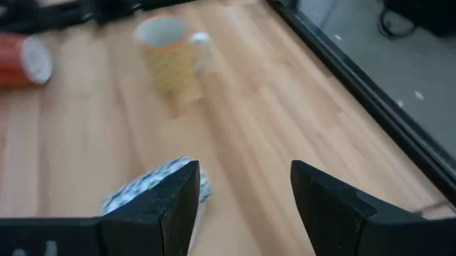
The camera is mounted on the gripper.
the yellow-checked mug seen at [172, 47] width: 103 millimetres
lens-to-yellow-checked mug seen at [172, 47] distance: 324 millimetres
